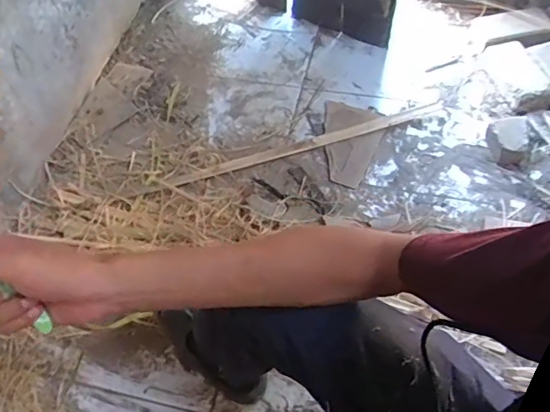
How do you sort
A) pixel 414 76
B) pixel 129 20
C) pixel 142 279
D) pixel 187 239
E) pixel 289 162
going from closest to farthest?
pixel 142 279, pixel 187 239, pixel 289 162, pixel 414 76, pixel 129 20

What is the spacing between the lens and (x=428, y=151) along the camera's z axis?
4.558ft

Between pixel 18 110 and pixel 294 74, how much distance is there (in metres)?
0.77

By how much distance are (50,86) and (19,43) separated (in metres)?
0.15

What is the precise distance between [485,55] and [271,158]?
2.457ft

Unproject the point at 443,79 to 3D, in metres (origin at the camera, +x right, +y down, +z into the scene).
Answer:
(0.502, -0.375, 1.533)

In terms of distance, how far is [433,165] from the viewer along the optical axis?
53.99 inches

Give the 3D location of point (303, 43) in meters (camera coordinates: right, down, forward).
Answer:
(0.092, -0.521, 1.639)

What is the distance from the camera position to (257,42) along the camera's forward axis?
1.65 m

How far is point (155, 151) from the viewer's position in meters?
1.39

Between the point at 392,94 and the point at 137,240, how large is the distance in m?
0.85

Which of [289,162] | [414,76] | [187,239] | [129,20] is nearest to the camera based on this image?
[187,239]

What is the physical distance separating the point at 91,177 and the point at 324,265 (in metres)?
0.99

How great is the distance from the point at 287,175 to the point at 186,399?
1.953ft

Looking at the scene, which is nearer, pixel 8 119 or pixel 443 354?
pixel 443 354

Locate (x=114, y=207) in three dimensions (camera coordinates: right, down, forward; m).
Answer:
(-0.395, 0.003, 1.254)

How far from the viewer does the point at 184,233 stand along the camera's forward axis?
3.846 ft

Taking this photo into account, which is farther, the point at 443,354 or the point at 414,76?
the point at 414,76

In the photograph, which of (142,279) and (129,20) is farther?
(129,20)

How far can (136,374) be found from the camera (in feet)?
3.56

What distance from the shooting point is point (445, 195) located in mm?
1311

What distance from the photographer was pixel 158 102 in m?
1.49

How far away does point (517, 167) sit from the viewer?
1348 millimetres
